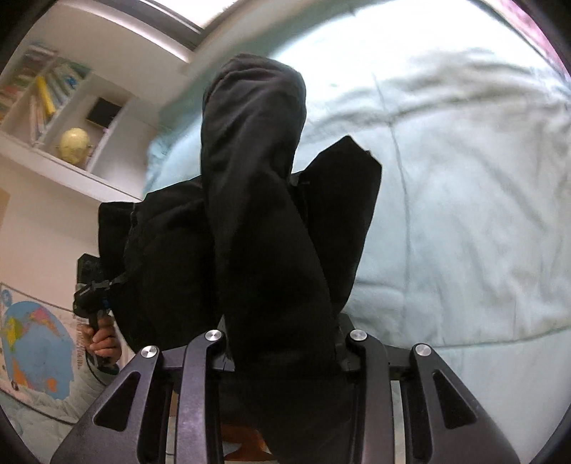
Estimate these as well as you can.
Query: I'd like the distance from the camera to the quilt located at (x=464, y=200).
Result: I'd say 194 mm.
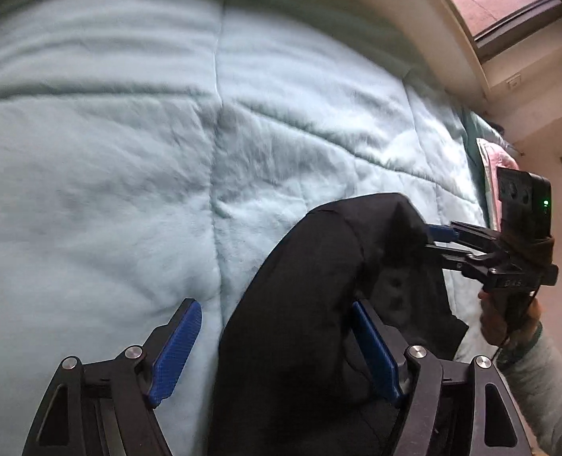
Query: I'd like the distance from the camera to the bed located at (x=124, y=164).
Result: I'd say 90 mm.
